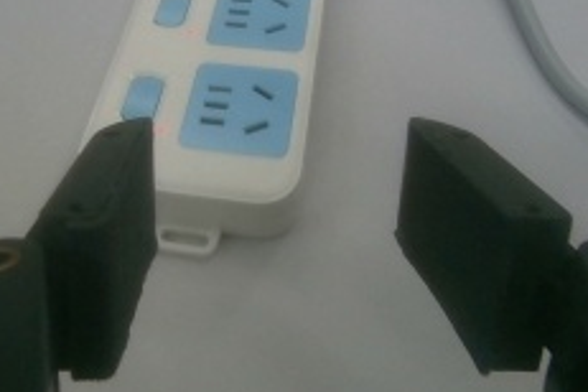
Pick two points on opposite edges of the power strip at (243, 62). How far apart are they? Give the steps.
True span ≈ 7.0 cm
Endpoints: (117, 46), (312, 71)
Apparent span = √((312 − 117)² + (71 − 46)²) = 197 px
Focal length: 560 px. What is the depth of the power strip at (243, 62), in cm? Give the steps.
Depth = focal length × true span ÷ apparent span = 560 × 7.0 ÷ 197 = 19.9 cm
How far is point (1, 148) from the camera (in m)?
0.213
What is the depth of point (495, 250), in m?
0.072
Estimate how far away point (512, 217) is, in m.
0.070
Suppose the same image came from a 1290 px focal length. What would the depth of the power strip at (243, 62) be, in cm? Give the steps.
Depth = focal length × true span ÷ apparent span = 1290 × 7.0 ÷ 197 = 45.8 cm
